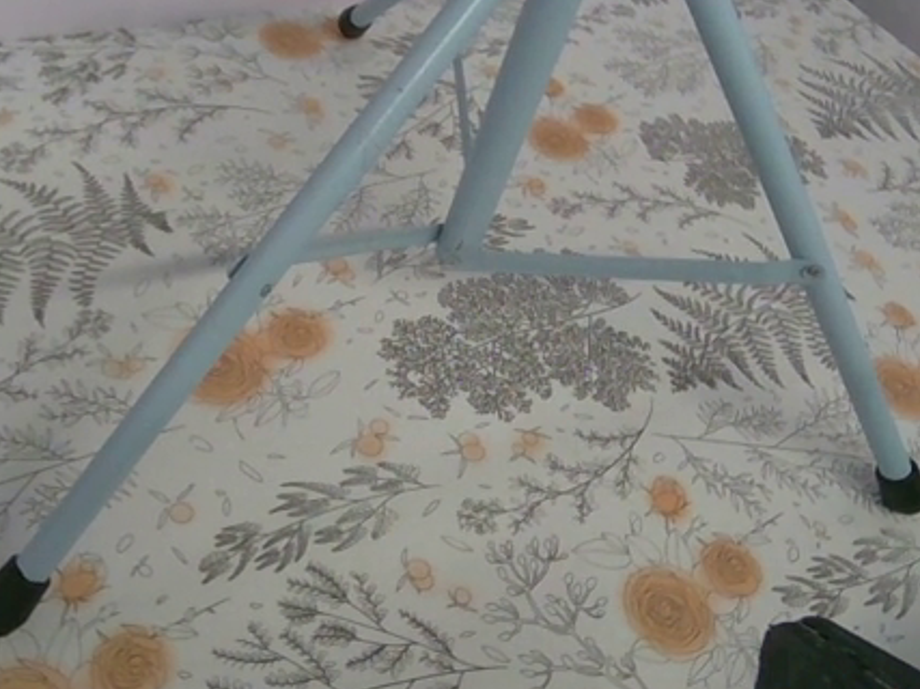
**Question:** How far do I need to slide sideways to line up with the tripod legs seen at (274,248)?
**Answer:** 0.02 metres to the left

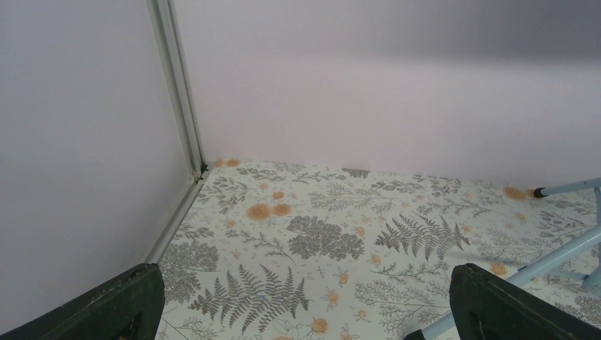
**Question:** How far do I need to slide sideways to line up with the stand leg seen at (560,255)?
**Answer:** 0.25 metres to the right

